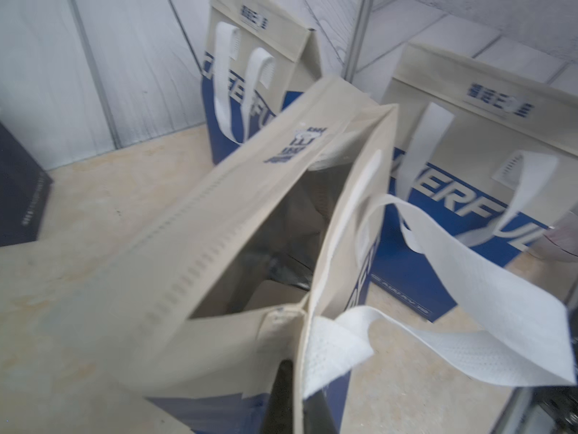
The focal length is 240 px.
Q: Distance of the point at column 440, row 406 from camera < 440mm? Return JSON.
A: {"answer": true}
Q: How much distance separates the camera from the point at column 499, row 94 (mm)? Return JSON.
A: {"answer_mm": 211}
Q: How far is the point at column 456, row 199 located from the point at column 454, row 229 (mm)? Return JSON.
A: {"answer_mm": 33}
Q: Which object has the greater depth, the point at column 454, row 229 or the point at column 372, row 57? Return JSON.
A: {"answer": "point at column 372, row 57"}
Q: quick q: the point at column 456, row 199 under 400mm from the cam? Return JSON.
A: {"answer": true}
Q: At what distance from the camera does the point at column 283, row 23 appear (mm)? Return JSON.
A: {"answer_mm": 253}
